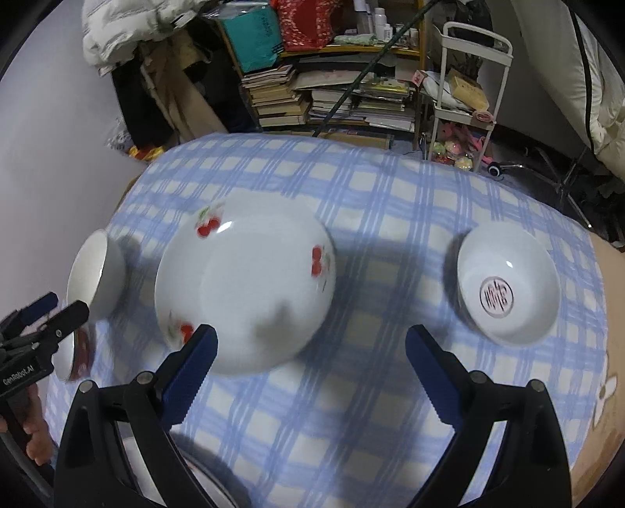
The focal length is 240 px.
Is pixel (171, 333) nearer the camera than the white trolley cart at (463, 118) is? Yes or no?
yes
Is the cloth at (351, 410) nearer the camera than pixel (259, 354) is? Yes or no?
yes
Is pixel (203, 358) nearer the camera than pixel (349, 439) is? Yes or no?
yes
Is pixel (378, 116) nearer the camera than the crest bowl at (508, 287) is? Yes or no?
no
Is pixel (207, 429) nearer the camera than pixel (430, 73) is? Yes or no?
yes
